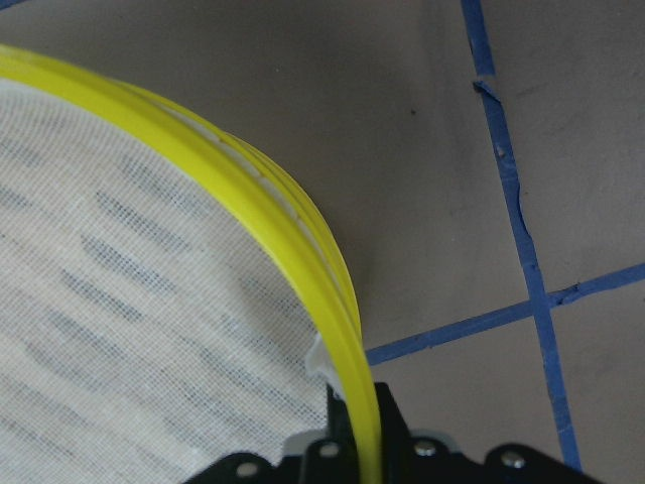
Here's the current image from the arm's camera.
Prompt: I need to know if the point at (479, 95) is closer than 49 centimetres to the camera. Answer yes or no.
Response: Yes

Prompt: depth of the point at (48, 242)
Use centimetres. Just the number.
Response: 15

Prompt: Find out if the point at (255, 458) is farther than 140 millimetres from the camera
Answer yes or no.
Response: No

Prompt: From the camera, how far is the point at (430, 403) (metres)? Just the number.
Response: 0.28

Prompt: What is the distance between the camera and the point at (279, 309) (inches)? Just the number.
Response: 6

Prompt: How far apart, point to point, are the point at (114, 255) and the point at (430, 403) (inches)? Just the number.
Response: 8

